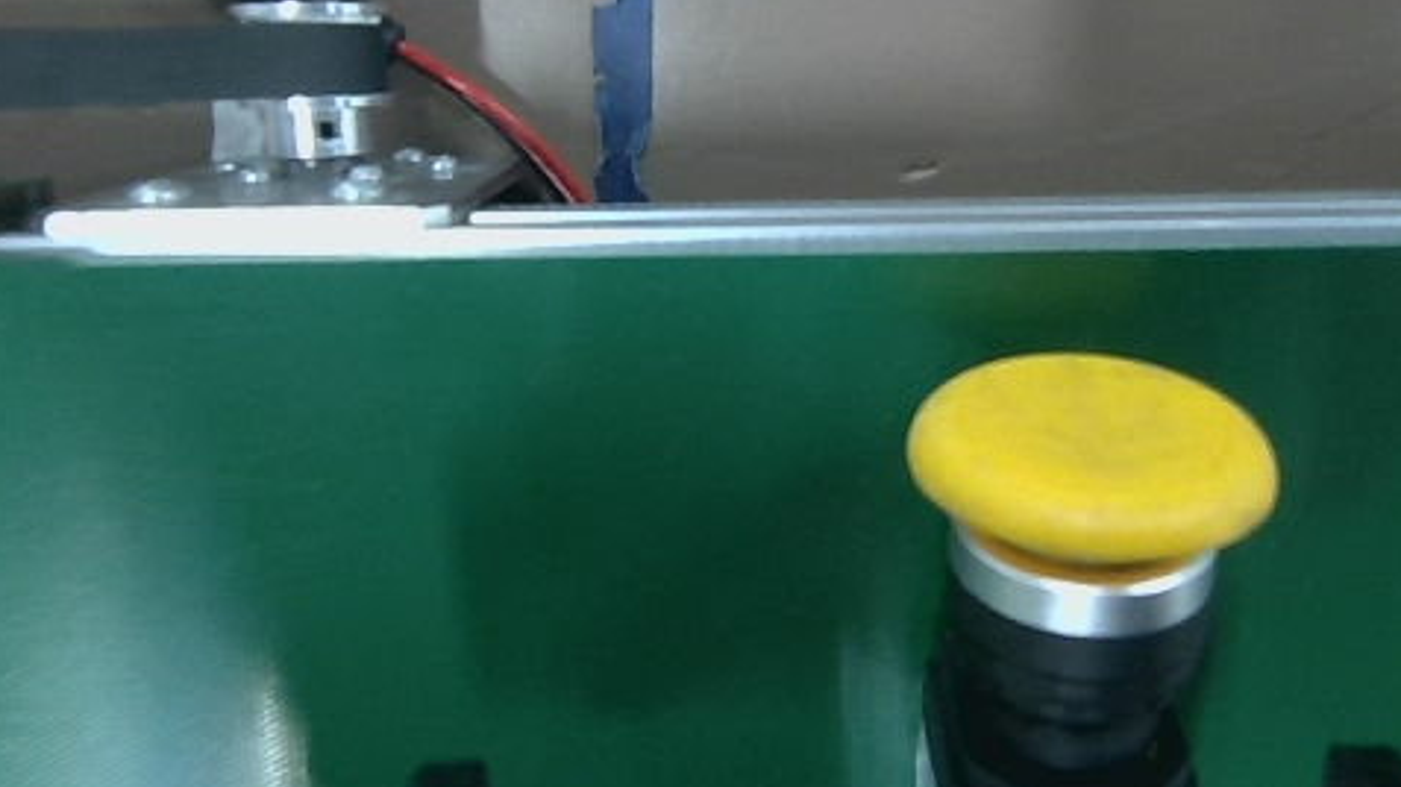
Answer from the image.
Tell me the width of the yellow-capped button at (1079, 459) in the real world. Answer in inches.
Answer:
About 1.6 inches.
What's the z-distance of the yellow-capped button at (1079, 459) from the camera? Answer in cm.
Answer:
About 14.8 centimetres.
